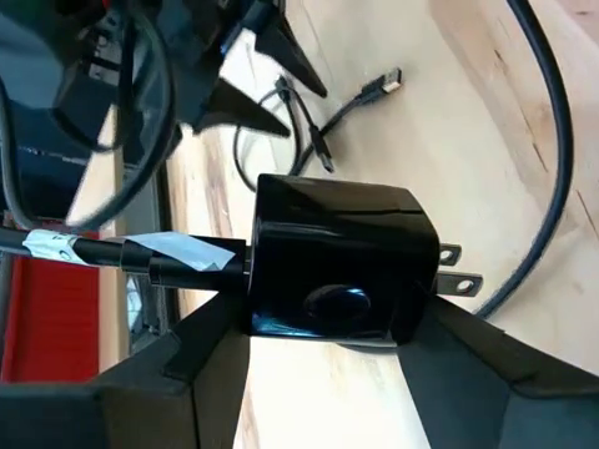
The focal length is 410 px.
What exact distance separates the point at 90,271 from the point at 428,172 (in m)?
1.08

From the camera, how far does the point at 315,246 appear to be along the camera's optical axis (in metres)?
0.08

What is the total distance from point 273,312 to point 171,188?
0.55 metres

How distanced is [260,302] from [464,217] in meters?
0.18

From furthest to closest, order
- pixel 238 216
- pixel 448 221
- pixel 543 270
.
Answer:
pixel 238 216 > pixel 448 221 > pixel 543 270

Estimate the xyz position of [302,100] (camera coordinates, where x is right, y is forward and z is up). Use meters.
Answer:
(0.002, 0.371, 0.113)

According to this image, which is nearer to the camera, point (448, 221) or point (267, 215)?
point (267, 215)

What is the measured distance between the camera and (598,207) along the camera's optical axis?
0.18 metres

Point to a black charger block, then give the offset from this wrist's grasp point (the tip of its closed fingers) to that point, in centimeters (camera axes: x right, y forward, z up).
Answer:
[338, 256], offset (0.2, -2.5, 1.4)

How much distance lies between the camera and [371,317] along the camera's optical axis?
3.52 inches

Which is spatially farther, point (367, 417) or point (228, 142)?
point (228, 142)

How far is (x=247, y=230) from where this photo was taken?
0.42 meters

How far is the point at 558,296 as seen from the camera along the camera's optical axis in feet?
0.62

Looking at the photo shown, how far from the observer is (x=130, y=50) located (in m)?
0.23

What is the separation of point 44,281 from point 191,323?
1133 mm

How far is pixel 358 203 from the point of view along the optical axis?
9.4 centimetres

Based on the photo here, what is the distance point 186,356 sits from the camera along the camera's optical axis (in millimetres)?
65

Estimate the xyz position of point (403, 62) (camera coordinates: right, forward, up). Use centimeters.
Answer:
(7.2, 28.4, 11.2)
